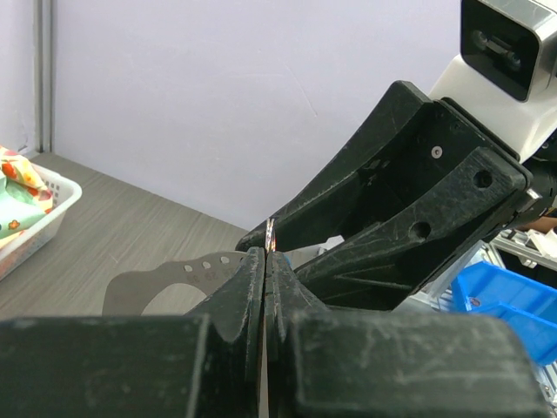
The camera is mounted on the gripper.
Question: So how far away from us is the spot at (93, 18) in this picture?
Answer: 76 cm

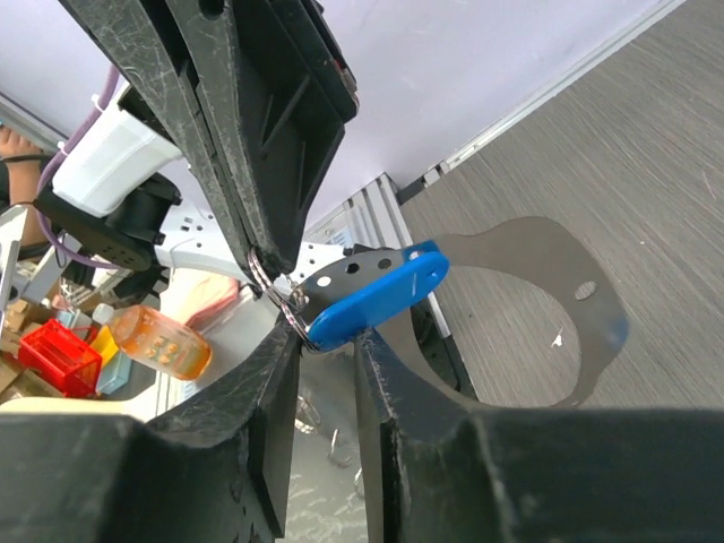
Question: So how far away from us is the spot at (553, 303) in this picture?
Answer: 52 cm

